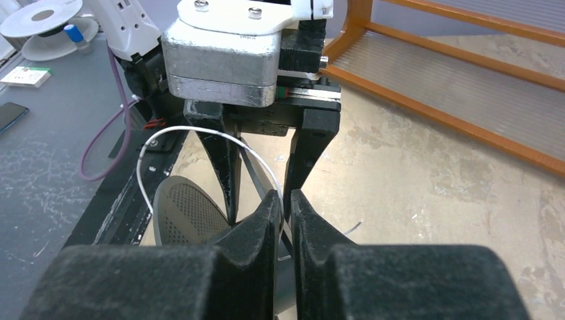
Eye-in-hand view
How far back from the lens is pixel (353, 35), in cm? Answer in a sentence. Seen from the camera, pixel (353, 35) lies at a depth of 59.9 cm.
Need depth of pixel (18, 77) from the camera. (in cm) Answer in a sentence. Looking through the camera, pixel (18, 77) is about 67.7 cm away.
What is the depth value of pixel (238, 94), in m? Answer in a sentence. Relative to the camera, pixel (238, 94) sits at a depth of 0.110 m.
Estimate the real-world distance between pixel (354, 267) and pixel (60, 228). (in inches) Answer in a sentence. distance from pixel (354, 267) to pixel (60, 228) is roughly 21.1 in
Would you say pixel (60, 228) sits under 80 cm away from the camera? Yes.
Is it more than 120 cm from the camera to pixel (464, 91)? No.
